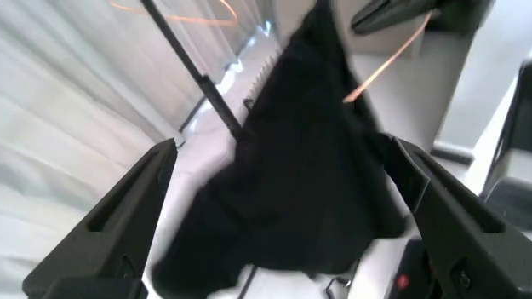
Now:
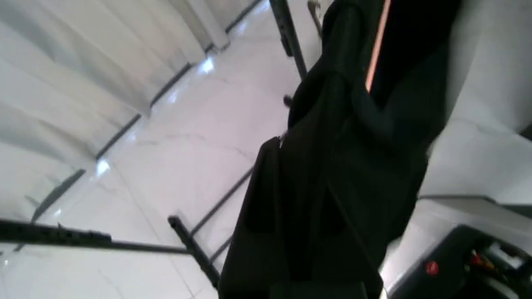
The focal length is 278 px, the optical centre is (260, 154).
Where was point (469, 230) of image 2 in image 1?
[419, 239]
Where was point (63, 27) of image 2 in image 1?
[31, 161]
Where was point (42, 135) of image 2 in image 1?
[11, 270]
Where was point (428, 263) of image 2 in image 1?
[399, 277]
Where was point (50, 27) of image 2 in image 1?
[19, 164]
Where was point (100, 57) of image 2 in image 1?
[68, 178]
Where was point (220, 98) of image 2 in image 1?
[187, 186]
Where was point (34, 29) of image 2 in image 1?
[3, 169]
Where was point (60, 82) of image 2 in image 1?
[29, 211]
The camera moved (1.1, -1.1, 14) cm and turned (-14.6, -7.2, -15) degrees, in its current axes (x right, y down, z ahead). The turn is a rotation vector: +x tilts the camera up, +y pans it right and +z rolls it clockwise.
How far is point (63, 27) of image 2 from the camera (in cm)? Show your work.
Same point in image 1: (31, 161)
Lens distortion: small
Corrected for the turn = (31, 161) rotated by (14.6, 7.2, 15) degrees = (89, 39)
Parallax in x = 89 - 63 = 26 px
Pixels from centre = 89 - 260 = -171 px
Depth = (focal length * move right - pixels from centre * move ahead) / parallax = (278 * 1.1 - (-171) * 14) / 26 = (305.8 - (-2394)) / 26 = 2699.8 / 26 = 103.8 cm
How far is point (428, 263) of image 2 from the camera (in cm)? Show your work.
Same point in image 1: (399, 277)
Lens distortion: small
Corrected for the turn = (399, 277) rotated by (14.6, 7.2, 15) degrees = (402, 239)
Parallax in x = 402 - 428 = -26 px
Pixels from centre = 402 - 260 = 142 px
Depth = (focal length * move right - pixels from centre * move ahead) / parallax = (278 * 1.1 - 142 * 14) / (-26) = (305.8 - 1988) / (-26) = -1682.2 / (-26) = 64.7 cm
